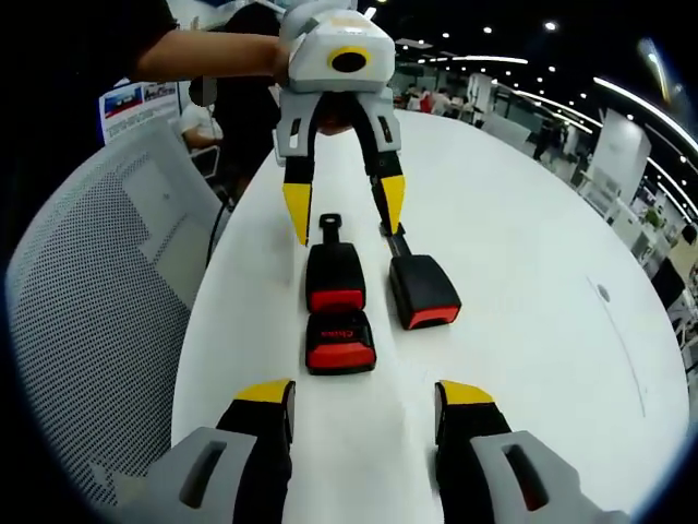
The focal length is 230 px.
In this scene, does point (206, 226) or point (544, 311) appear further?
point (206, 226)

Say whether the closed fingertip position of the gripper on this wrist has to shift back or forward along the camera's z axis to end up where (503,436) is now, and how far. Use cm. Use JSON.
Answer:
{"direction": "back", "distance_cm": 7.6}

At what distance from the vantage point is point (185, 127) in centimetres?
116.0

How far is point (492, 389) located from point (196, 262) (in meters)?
0.374

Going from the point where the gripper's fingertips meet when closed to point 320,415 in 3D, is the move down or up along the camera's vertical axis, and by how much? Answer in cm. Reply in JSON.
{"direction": "down", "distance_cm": 4.5}

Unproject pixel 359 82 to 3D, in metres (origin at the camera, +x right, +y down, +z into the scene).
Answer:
(0.003, -0.149, 0.139)

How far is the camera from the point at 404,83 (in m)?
4.710

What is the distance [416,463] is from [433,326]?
4.83 inches

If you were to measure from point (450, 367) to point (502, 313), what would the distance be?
0.307 ft

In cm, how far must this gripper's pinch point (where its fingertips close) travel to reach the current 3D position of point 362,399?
4.7

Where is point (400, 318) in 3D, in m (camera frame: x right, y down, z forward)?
(0.040, 0.043, 0.199)

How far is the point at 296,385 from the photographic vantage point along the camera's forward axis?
16.0 cm

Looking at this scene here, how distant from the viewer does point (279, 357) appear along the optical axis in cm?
17.5

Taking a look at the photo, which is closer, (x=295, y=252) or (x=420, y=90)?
(x=295, y=252)

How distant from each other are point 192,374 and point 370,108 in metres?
0.278

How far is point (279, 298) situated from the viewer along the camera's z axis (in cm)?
21.5

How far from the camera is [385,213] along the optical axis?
18.5 cm

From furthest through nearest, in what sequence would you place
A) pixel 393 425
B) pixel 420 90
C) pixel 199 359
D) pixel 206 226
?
pixel 420 90, pixel 206 226, pixel 199 359, pixel 393 425

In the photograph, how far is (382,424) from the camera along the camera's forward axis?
0.468 feet

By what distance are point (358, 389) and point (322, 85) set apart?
9.45 inches

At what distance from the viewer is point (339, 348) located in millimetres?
155

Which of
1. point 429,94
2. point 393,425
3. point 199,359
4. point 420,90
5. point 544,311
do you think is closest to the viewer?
point 393,425

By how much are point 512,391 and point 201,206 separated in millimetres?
433

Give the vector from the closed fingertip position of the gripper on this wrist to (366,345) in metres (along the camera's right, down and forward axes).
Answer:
(0.004, -0.008, 0.032)

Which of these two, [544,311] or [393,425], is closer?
[393,425]

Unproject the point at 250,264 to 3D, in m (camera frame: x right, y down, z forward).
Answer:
(-0.119, -0.006, 0.244)

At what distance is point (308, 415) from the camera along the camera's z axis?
0.145 meters
